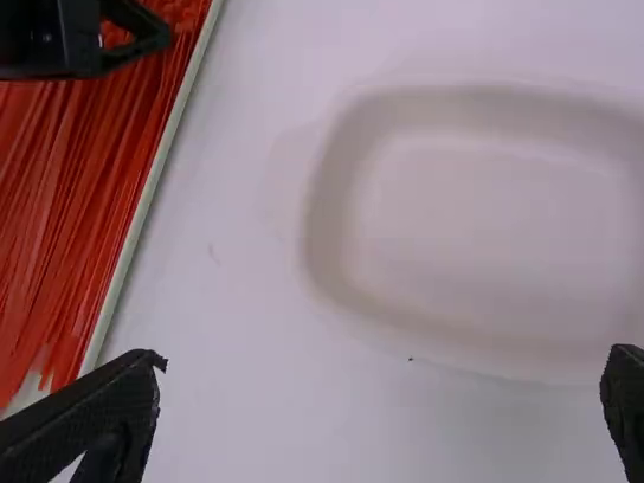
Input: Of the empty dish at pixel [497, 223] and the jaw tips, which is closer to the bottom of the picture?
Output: the jaw tips
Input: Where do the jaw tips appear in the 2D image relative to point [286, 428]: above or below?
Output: above
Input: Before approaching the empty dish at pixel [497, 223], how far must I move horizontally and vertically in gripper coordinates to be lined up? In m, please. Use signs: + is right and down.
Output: (+0.064, +0.050)
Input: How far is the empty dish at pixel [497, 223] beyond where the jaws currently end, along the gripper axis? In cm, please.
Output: 15.8
